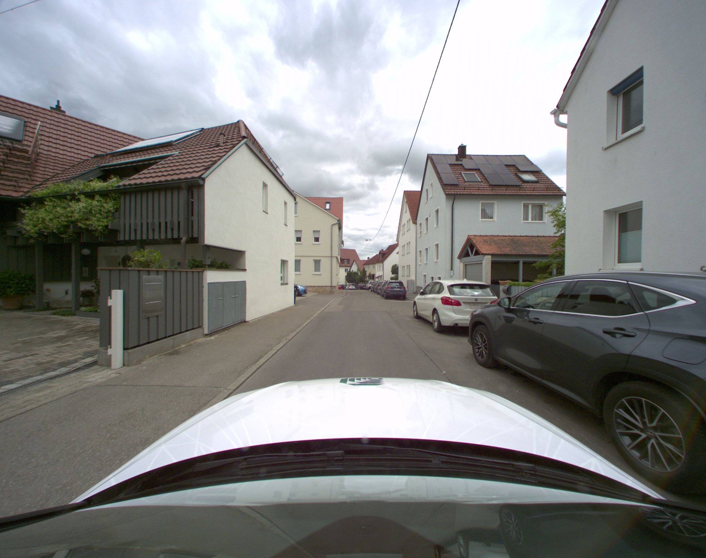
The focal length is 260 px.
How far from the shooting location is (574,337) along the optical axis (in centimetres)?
275

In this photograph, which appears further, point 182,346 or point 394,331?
point 394,331

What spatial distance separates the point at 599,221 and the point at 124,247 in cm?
1501

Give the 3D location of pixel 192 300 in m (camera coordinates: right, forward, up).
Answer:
(-3.76, 6.01, -0.51)

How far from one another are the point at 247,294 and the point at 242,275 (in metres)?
0.71

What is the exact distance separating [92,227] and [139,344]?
500cm

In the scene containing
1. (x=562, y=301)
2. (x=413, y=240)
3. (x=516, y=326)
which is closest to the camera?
(x=562, y=301)

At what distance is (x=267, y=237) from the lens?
33.5 ft

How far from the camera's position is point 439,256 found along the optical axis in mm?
20396

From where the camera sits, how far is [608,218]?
221 inches

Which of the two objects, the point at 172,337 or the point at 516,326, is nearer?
the point at 516,326

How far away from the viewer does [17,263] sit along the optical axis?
930 cm

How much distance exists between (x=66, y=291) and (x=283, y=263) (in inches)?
322

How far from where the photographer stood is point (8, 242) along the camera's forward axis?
9.15m

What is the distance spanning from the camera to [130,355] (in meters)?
4.43

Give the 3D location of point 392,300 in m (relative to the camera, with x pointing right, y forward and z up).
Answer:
(2.56, 19.39, -1.69)

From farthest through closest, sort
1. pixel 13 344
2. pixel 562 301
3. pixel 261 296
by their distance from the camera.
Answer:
pixel 261 296
pixel 13 344
pixel 562 301

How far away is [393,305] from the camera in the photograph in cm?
1545

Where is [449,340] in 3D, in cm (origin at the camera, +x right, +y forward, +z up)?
(237, 684, -160)

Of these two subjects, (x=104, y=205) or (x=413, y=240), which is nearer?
(x=104, y=205)

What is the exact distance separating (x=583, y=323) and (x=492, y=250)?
39.2 ft

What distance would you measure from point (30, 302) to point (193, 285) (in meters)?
8.91

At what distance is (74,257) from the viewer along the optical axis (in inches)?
333
